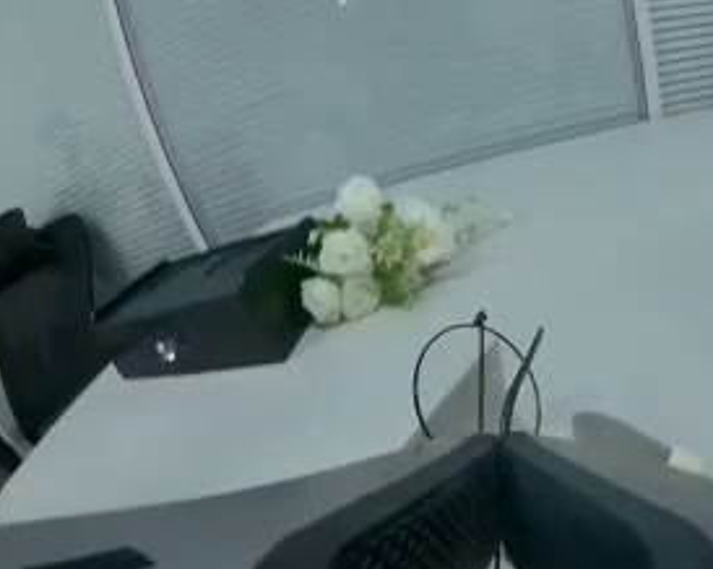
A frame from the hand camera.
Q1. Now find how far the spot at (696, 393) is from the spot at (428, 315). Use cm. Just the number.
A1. 20.8

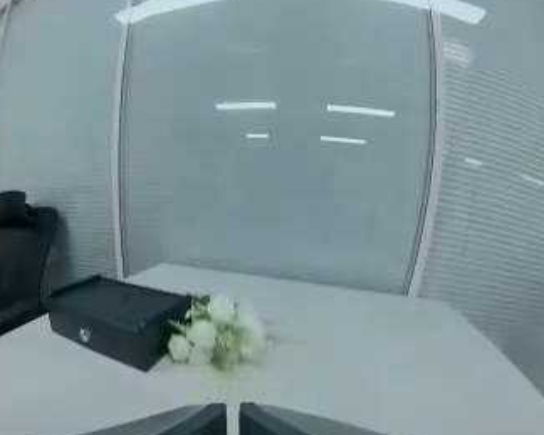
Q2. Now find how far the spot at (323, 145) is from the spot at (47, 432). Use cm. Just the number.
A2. 88.4

